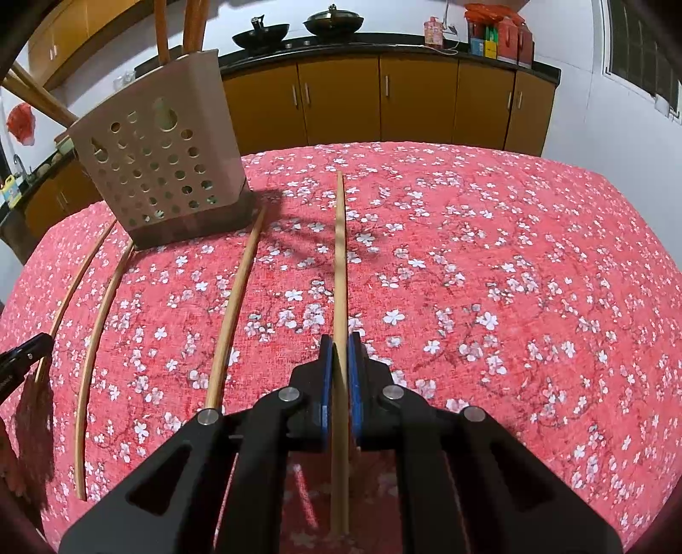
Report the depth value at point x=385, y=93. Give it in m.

~1.035 m

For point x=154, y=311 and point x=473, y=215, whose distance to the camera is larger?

point x=473, y=215

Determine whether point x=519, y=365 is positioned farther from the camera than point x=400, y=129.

no

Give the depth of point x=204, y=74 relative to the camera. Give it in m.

~0.115 m

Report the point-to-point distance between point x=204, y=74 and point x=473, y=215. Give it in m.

~0.229 m

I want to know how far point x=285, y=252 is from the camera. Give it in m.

~0.180 m

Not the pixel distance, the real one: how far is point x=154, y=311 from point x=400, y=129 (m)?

~1.375 m

